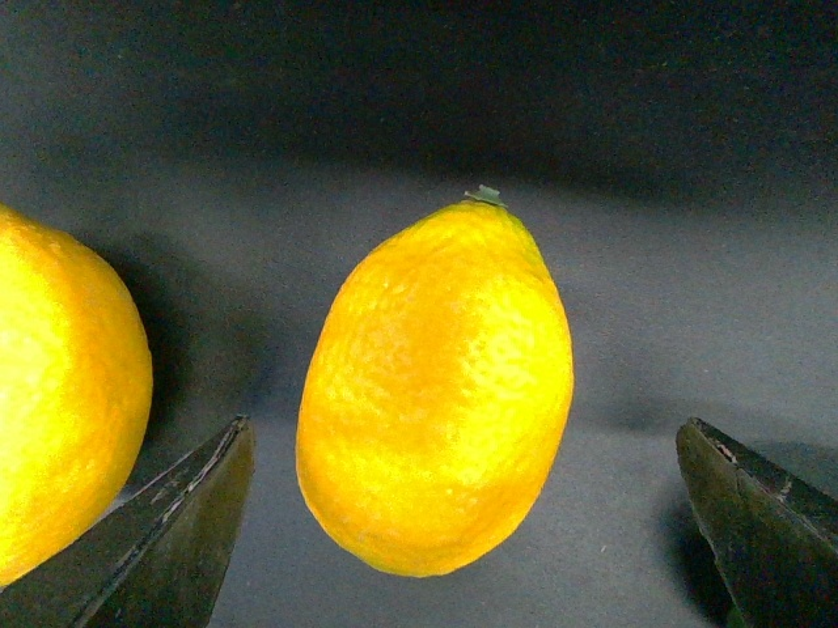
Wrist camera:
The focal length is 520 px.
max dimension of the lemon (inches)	3.2
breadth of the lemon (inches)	2.1
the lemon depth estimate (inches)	3.6
